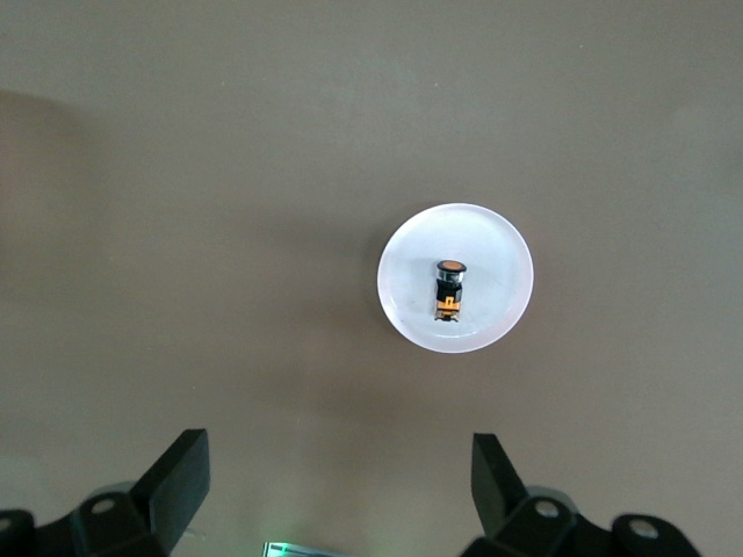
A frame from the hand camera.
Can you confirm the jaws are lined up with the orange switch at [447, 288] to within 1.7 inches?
No
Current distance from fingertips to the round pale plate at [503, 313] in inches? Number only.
16.8
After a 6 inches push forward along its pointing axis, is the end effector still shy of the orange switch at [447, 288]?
Yes
